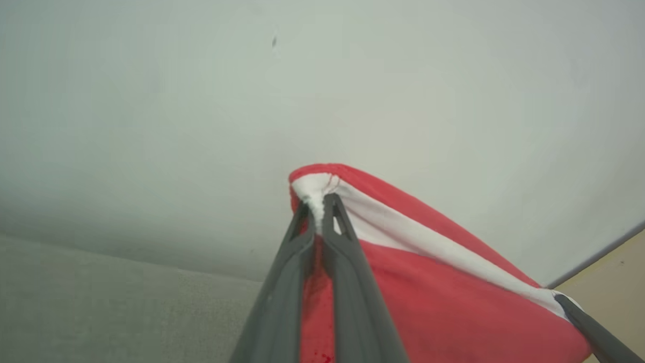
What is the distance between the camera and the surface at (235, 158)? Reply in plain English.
The camera is separated from the surface at (235, 158) by 35.8 cm.
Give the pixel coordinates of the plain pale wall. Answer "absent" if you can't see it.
(186, 97)
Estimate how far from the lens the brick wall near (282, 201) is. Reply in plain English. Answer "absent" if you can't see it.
absent
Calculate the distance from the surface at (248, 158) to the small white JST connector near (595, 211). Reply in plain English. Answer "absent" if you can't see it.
absent
